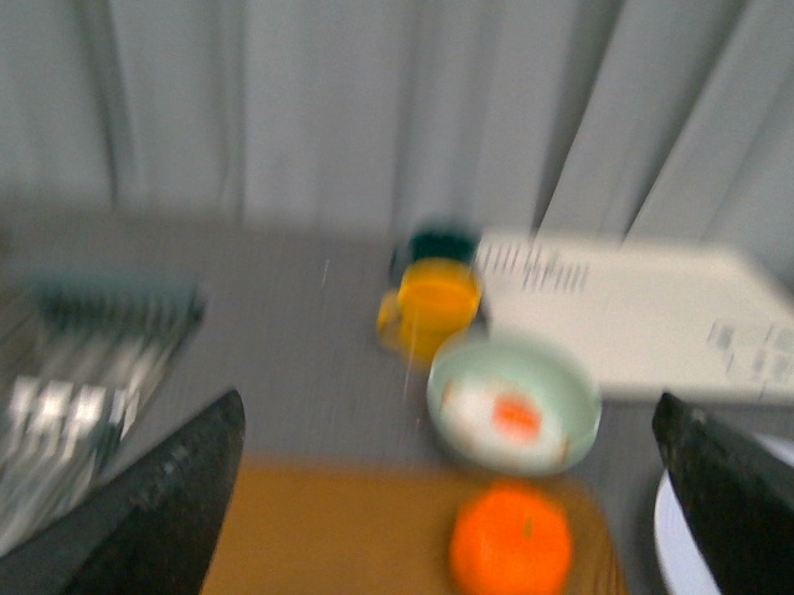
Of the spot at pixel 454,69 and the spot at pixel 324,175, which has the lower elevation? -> the spot at pixel 324,175
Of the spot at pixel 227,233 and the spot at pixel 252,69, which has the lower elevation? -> the spot at pixel 227,233
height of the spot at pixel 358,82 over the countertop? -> approx. 178 mm
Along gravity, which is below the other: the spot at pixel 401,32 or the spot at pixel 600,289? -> the spot at pixel 600,289
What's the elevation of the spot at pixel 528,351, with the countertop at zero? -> approx. 39 mm
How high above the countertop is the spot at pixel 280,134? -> approx. 104 mm
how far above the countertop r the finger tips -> approx. 263 mm
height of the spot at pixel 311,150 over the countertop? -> approx. 89 mm
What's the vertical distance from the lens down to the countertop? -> approx. 341 mm
